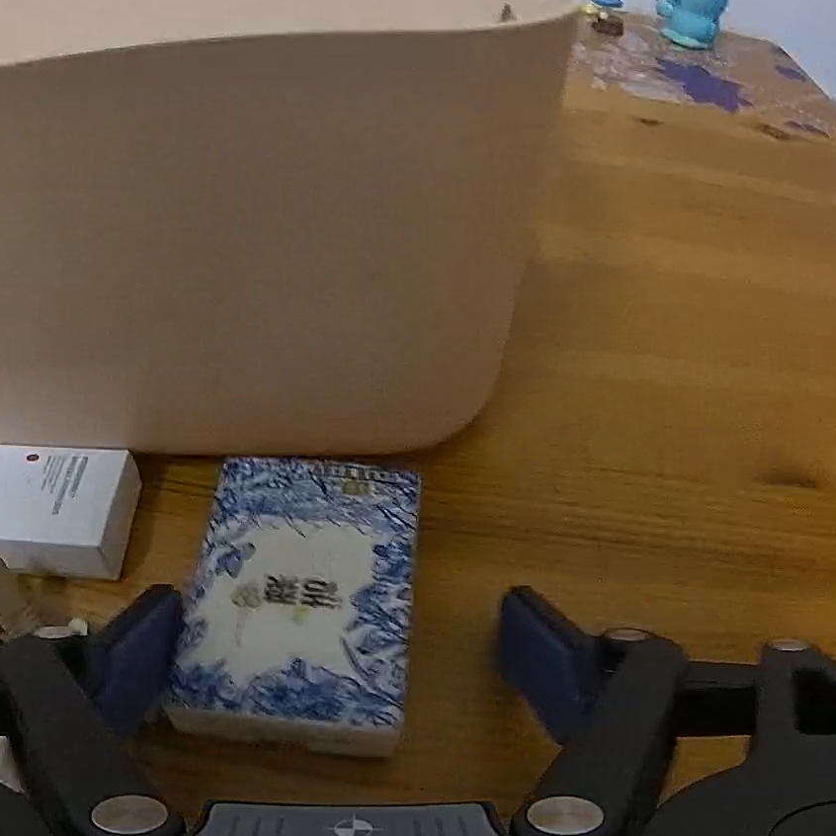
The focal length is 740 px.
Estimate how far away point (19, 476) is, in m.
0.17
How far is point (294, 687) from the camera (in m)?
0.13
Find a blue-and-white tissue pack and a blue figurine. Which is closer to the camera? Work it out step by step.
Blue-and-white tissue pack: pixel (298, 599), depth ≈ 14.3 cm
Blue figurine: pixel (694, 1), depth ≈ 40.7 cm
Compare the depths: 14.3 < 40.7
Closer to the camera: blue-and-white tissue pack
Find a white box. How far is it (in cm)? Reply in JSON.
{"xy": [51, 510], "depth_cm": 16.6}
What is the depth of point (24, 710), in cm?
7.4
